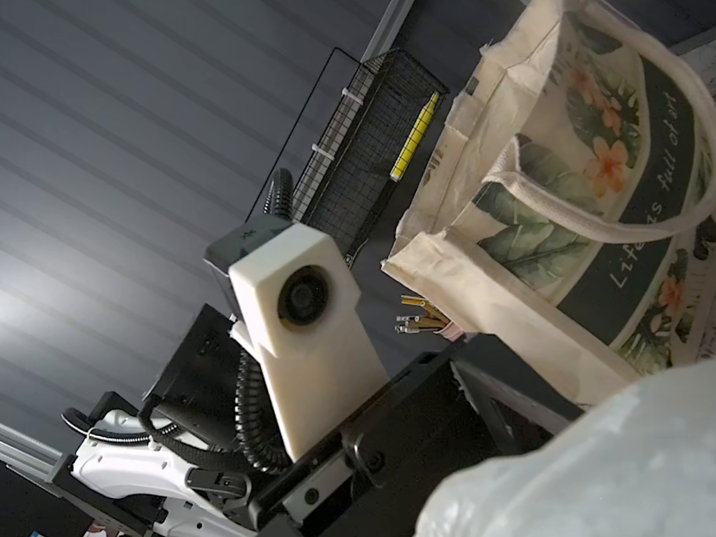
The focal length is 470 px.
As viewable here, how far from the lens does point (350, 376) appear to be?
7.05 inches

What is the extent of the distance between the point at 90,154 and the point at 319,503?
734mm

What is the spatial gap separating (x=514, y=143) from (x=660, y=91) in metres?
0.160

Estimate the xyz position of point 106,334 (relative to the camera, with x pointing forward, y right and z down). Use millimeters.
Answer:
(764, -417, 105)

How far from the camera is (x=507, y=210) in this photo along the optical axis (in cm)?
35.5

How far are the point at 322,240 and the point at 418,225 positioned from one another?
14.03 inches

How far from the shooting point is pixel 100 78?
2.376ft

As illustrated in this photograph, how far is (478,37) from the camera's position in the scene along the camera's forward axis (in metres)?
0.766

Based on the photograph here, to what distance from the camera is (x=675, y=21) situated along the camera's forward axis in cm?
69.6

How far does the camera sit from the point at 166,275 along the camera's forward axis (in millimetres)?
762

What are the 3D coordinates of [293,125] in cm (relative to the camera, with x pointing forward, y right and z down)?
(75.4, -10.2, -20.6)

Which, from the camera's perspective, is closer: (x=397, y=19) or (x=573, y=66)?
(x=573, y=66)

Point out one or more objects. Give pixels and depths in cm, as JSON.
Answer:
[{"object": "cream canvas tote", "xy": [597, 194], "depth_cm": 35.9}]

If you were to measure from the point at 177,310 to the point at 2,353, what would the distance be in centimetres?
29.1

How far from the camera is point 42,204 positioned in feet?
2.409

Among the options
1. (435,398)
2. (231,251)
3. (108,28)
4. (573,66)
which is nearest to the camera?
(231,251)

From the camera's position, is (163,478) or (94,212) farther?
(94,212)

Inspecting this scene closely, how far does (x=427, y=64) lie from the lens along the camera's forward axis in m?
0.763
